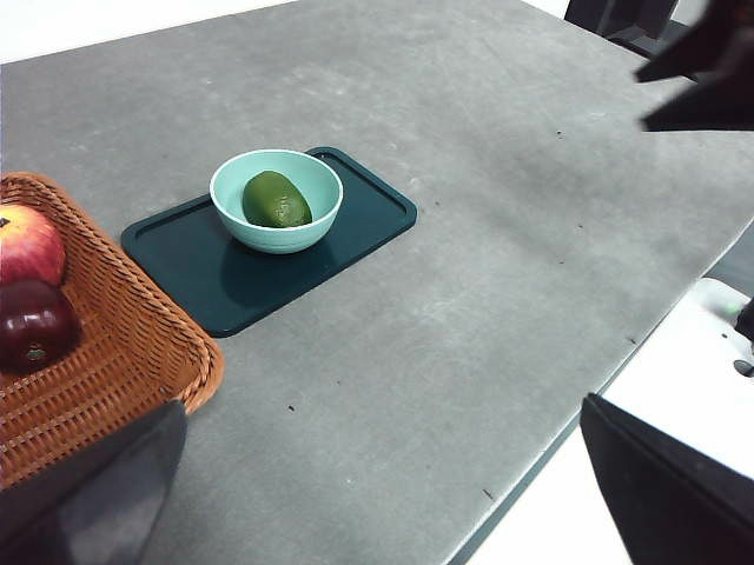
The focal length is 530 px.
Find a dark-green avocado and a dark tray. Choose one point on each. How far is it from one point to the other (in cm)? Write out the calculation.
Dark-green avocado: pixel (276, 200), depth ≈ 50.5 cm
Dark tray: pixel (224, 284), depth ≈ 48.8 cm
Gap across the image ≈ 9.0 cm
Depth gap = 50.5 − 48.8 = 1.7 cm
Straight-line distance = √(gap across the image² + depth gap²) = √(9.0² + 1.7²) = 9.2 cm
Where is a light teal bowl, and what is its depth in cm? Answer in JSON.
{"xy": [309, 228], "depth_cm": 48.9}
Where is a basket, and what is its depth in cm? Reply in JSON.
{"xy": [107, 352], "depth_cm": 41.9}
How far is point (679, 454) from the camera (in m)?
0.09
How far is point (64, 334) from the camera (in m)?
0.39
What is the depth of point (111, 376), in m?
0.40
